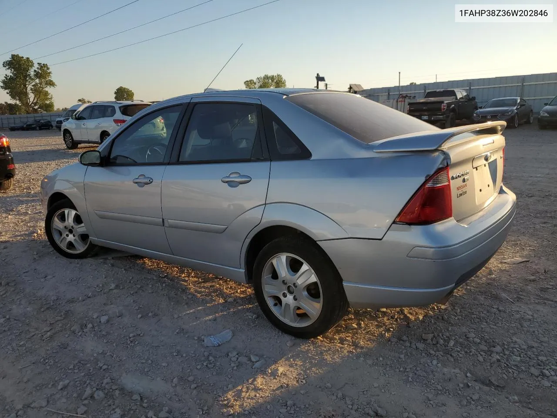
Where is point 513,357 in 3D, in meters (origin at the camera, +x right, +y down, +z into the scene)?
(1.47, 0.93, 2.65)

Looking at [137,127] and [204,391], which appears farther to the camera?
[137,127]

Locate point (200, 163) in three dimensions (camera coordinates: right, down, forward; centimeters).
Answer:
(-60, -36, 328)

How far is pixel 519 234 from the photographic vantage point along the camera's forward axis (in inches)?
194

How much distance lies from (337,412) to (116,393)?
1273 millimetres

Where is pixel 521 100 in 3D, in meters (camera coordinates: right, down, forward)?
(11.80, -5.26, 20.56)

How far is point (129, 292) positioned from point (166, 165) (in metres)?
1.21

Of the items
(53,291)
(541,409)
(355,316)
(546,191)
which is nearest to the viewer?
(541,409)

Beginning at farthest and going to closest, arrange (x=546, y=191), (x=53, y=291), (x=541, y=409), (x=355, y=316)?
(x=546, y=191), (x=53, y=291), (x=355, y=316), (x=541, y=409)

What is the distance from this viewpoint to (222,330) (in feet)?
10.2

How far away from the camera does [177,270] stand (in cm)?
424

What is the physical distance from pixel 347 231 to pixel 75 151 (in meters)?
17.4

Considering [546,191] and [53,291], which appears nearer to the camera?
[53,291]

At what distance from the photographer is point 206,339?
2.99 m

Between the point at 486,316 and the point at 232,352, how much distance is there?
1887 mm

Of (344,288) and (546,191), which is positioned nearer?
(344,288)

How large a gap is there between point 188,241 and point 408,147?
1.89m

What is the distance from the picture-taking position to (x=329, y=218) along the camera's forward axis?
2.56 metres

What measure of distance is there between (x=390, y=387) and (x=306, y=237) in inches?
40.0

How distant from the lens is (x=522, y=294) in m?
3.46

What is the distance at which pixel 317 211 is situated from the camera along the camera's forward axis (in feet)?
8.54

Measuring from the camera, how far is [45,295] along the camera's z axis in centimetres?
376

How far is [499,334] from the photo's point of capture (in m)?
2.91
